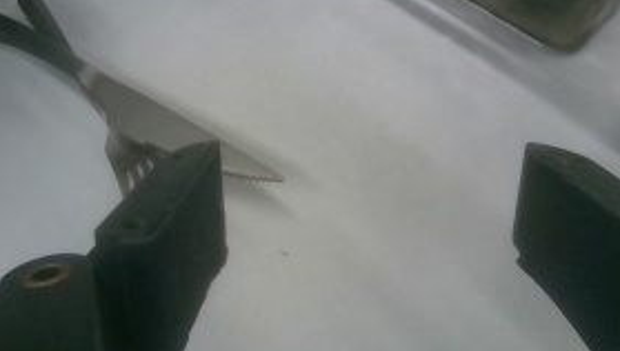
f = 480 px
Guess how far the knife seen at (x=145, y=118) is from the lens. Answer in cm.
From where the picture was taken, the knife seen at (x=145, y=118) is about 22.4cm away.
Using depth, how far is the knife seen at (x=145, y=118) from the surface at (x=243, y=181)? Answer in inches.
A string stretched from the knife seen at (x=145, y=118) to the surface at (x=243, y=181) would measure 2.1in.
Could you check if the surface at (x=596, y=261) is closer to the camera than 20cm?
yes
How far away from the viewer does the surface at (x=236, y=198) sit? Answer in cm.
In this image, the depth of the surface at (x=236, y=198) is roughly 21.5cm.
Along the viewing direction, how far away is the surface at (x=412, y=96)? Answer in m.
Along the camera's viewing axis, the surface at (x=412, y=96) is 0.217m out.
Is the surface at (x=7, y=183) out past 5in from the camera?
yes
